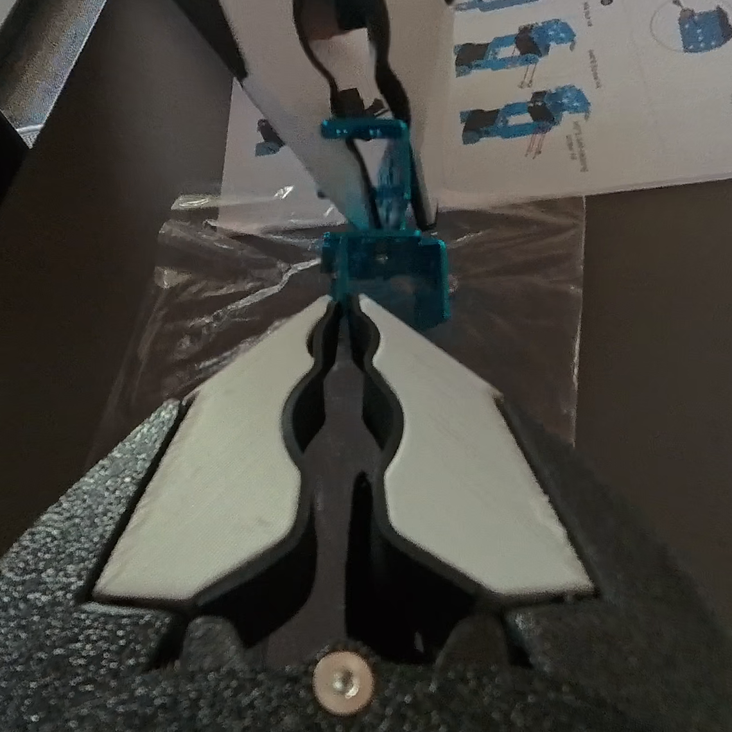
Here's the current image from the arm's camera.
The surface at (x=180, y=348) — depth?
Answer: Roughly 8.3 inches from the viewpoint.
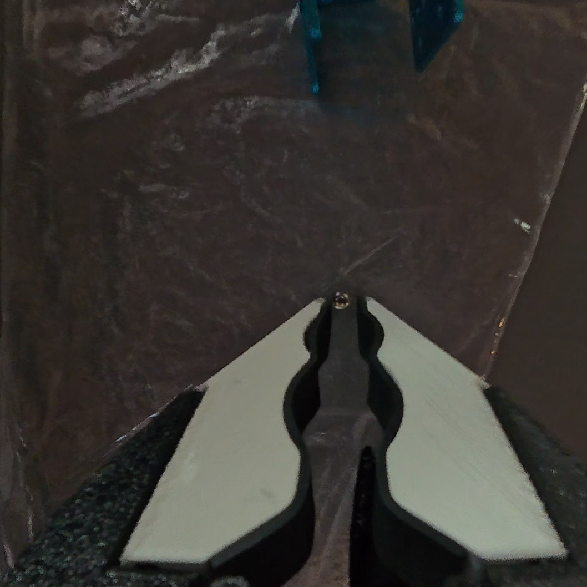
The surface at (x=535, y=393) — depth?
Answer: Roughly 6.1 inches from the viewpoint.
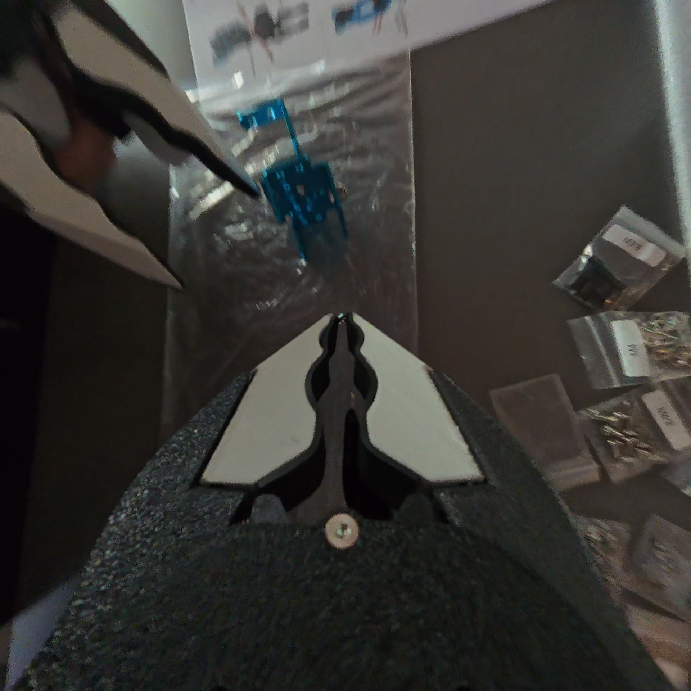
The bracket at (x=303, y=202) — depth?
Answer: Roughly 6.3 inches from the viewpoint.
